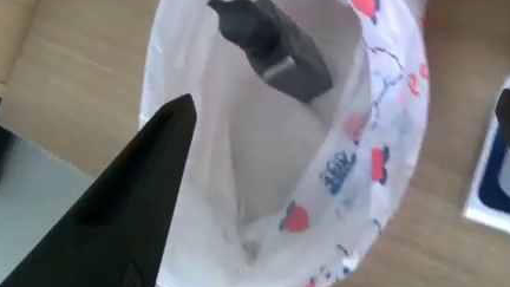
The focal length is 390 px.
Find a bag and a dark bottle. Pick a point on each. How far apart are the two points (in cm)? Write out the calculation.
Bag: pixel (298, 171), depth ≈ 37.1 cm
Dark bottle: pixel (282, 53), depth ≈ 28.6 cm
Gap in the image plane ≈ 9.8 cm
Depth gap = 37.1 - 28.6 = 8.5 cm
Distance = sqrt(gap in the image plane^2 + depth gap^2) = sqrt(9.8^2 + 8.5^2) = 13.0 cm
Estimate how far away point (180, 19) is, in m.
0.32
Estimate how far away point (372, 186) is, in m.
0.30
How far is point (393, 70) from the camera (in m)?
0.30
